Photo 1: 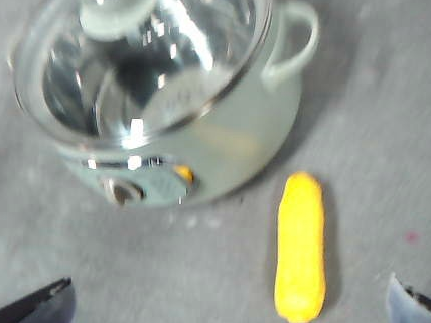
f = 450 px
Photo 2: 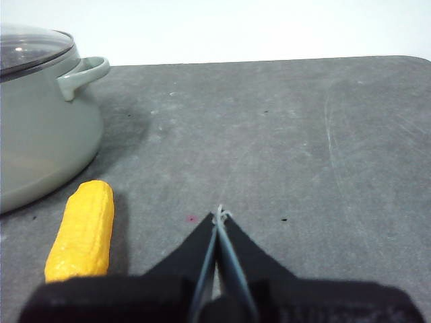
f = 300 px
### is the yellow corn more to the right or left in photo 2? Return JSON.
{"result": "left"}

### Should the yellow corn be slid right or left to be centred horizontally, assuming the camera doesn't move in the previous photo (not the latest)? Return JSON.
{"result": "left"}

